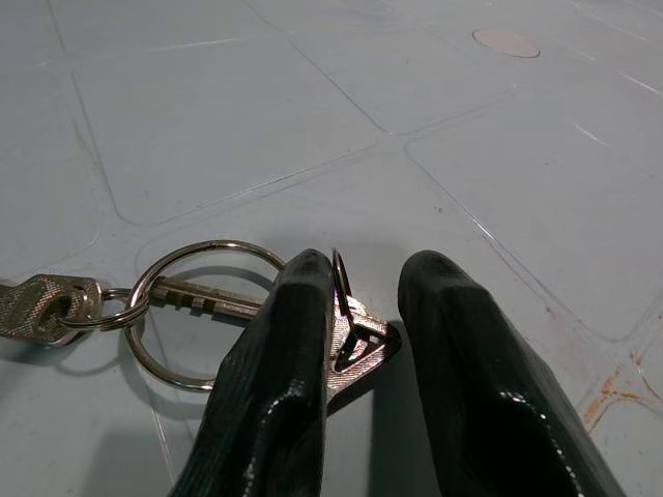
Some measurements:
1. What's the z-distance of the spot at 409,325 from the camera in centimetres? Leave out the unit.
10.0
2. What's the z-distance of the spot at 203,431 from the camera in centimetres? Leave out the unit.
6.5
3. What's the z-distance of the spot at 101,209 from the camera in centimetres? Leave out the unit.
12.1
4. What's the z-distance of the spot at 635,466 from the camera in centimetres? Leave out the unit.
9.2
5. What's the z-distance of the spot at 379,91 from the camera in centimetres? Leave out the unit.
19.6
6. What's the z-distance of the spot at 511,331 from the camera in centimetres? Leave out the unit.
6.9
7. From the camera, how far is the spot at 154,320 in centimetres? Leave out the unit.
10.3
